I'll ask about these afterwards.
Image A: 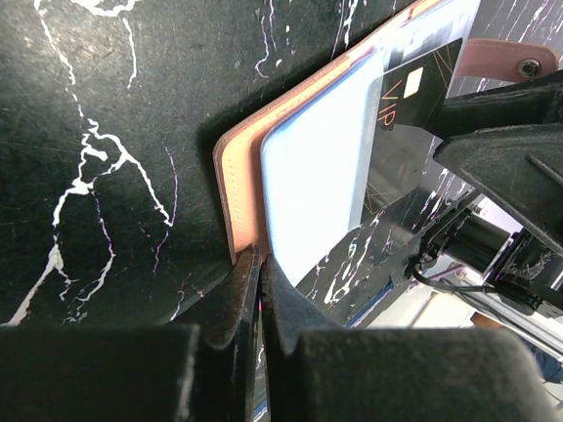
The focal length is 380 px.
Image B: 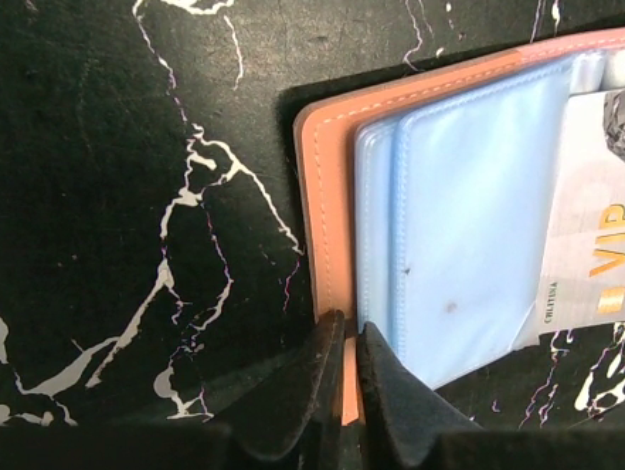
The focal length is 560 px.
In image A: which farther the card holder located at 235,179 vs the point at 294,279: The point at 294,279.
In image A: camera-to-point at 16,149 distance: 68 mm.
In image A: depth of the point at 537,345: 733 mm.
